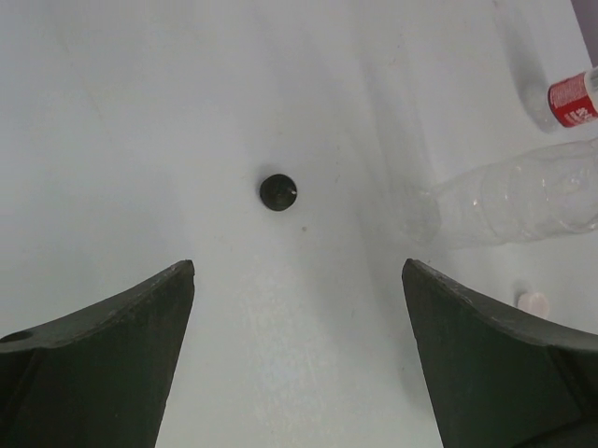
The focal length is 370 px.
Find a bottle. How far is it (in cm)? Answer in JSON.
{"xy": [538, 195], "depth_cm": 22.6}
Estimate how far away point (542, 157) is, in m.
0.230
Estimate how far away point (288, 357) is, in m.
0.293
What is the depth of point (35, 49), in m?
0.256
